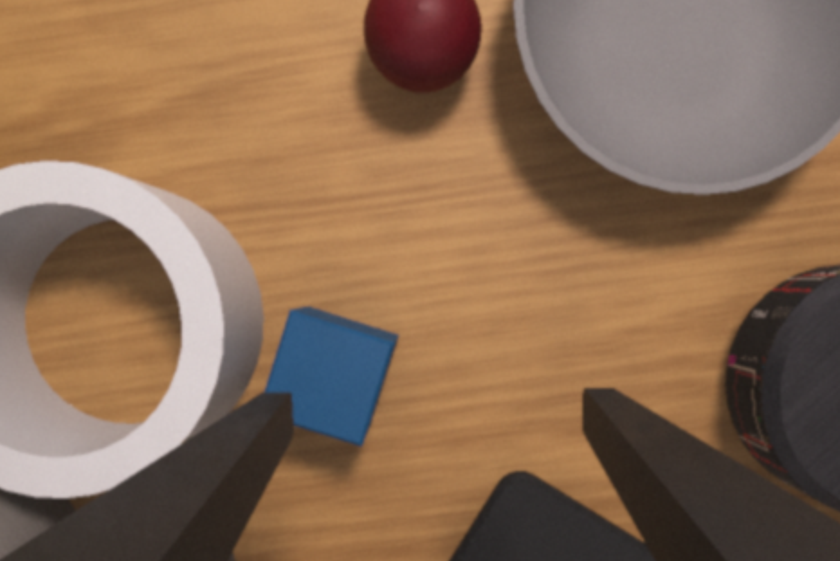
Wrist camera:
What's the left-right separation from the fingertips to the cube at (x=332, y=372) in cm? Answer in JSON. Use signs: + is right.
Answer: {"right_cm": -3.3}
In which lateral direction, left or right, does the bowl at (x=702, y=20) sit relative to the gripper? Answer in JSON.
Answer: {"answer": "right"}
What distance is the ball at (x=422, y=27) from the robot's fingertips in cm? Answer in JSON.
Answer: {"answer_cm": 12.3}
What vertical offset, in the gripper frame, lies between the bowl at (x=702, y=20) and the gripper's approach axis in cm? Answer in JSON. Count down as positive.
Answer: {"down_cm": -10.7}
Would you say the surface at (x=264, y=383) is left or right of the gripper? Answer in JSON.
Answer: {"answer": "left"}
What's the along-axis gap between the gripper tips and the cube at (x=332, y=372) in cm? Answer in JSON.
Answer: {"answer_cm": 6.5}
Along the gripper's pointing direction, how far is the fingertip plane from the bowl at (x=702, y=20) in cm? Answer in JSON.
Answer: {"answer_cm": 11.4}
